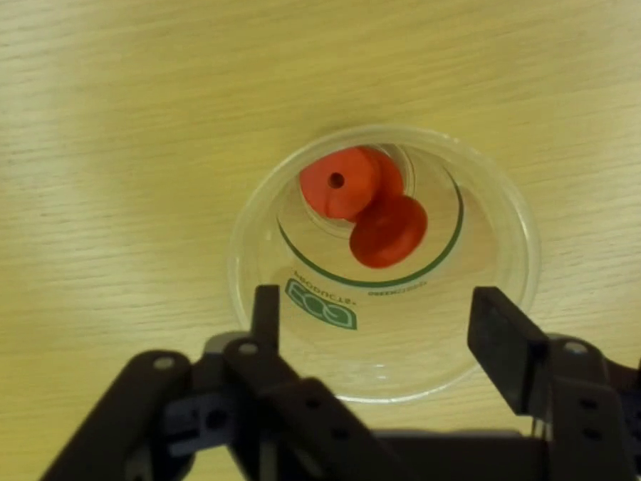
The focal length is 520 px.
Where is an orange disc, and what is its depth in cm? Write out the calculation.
Pixel: (341, 180)
Edges: (309, 204), (377, 164)
Apparent size = √((377 − 309)² + (204 − 164)²) = 79 px
True size ≈ 3.6 cm
Depth = focal length × true size ÷ apparent size = 520 × 3.6 ÷ 79 = 23.7 cm
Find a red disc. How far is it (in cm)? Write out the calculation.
Pixel: (389, 231)
Edges: (356, 258), (420, 204)
Apparent size = √((420 − 356)² + (258 − 204)²) = 84 px
True size ≈ 3.9 cm
Depth = focal length × true size ÷ apparent size = 520 × 3.9 ÷ 84 = 24.1 cm
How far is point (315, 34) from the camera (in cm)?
23.4
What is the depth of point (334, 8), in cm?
22.9
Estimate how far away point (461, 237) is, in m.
0.270
